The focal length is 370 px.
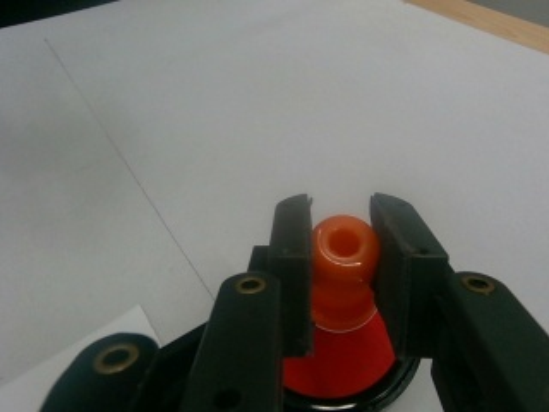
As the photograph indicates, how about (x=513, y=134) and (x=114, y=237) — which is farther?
(x=513, y=134)

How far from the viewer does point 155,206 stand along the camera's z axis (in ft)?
0.63

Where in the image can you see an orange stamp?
[343, 258]

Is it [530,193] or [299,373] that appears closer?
[299,373]

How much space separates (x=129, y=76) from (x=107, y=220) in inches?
5.58

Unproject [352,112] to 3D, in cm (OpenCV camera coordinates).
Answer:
(5.0, -5.9, 23.4)

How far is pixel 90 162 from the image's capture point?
0.728 feet

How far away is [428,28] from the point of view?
0.31 meters

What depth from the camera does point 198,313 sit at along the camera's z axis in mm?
152

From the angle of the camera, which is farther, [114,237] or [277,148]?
[277,148]

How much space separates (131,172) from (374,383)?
0.543ft

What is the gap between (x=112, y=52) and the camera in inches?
12.31

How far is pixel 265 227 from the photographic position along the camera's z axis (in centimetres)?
17.8

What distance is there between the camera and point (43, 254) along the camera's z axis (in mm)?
179

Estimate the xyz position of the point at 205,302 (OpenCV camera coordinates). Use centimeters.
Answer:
(-2.8, 3.9, 15.4)

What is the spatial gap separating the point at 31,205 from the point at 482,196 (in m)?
0.23

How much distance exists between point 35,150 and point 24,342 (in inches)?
5.00

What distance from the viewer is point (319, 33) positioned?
12.29 inches
